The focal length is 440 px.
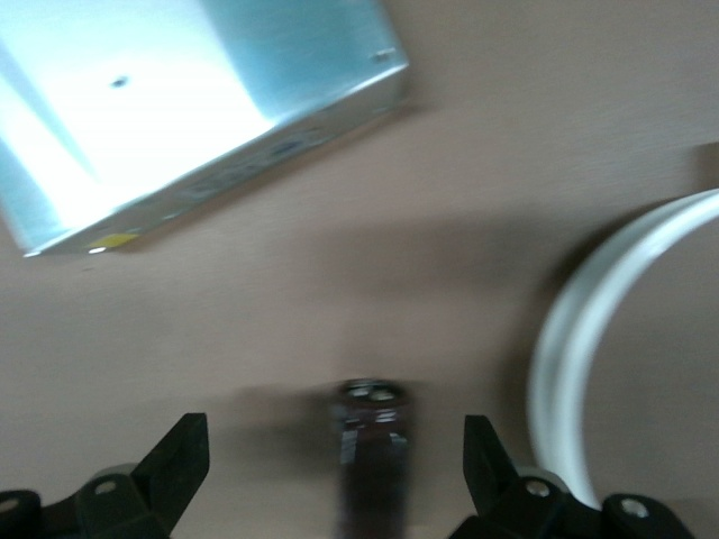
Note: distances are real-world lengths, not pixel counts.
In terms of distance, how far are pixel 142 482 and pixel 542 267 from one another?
15.2 cm

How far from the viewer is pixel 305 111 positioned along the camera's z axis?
13.1cm

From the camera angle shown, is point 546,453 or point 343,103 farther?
point 546,453

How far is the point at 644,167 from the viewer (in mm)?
167

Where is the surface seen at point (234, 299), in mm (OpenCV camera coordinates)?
(-52, 10, 174)

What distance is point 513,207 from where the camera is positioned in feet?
0.555

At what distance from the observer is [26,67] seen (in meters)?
0.130

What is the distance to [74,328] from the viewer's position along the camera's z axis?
0.579 ft

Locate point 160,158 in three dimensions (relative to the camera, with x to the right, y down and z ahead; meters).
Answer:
(-0.062, -0.035, 0.133)

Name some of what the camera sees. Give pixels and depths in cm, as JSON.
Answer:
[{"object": "electrolytic capacitor", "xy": [371, 450], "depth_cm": 15.4}]

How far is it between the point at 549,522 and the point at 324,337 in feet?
0.339

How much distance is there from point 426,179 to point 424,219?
0.051 feet

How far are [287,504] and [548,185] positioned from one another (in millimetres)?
168

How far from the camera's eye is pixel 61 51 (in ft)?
0.426

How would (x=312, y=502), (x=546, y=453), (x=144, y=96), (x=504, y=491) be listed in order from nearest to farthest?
(x=504, y=491) → (x=144, y=96) → (x=546, y=453) → (x=312, y=502)

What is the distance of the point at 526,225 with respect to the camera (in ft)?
0.556

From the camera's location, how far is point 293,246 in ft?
0.564

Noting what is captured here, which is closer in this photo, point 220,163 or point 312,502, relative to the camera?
point 220,163
